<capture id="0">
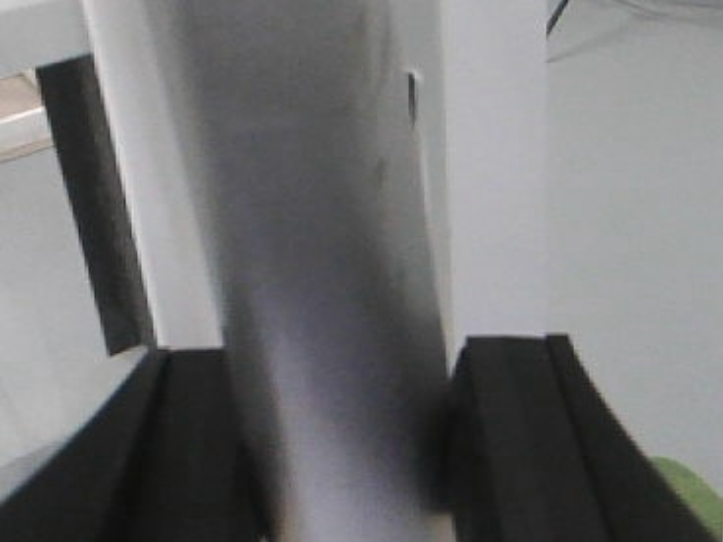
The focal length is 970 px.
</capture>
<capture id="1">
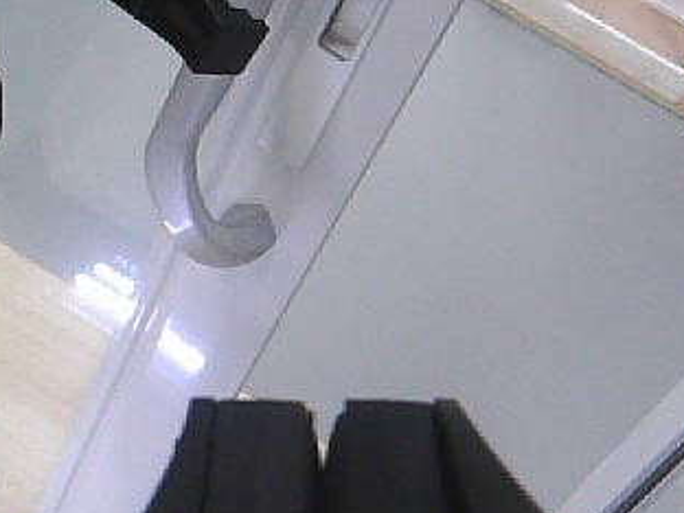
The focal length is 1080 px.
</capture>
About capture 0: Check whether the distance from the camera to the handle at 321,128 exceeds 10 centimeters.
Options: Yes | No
No
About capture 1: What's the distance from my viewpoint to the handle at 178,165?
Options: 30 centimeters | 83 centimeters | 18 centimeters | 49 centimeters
49 centimeters
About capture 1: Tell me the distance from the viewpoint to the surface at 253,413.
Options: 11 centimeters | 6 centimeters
11 centimeters
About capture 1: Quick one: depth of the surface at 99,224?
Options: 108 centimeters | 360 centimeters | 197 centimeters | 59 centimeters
59 centimeters
